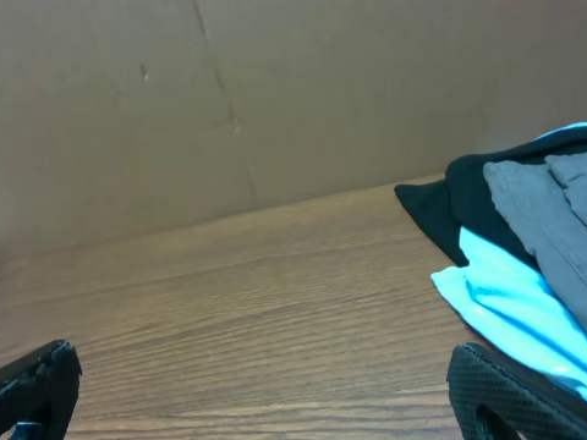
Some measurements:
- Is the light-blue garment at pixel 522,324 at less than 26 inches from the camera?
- yes
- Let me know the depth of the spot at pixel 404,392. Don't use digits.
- twelve inches
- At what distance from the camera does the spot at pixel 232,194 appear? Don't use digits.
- twenty-five inches
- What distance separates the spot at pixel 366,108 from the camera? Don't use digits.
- twenty-three inches
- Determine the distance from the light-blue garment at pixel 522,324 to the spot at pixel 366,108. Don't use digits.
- fourteen inches
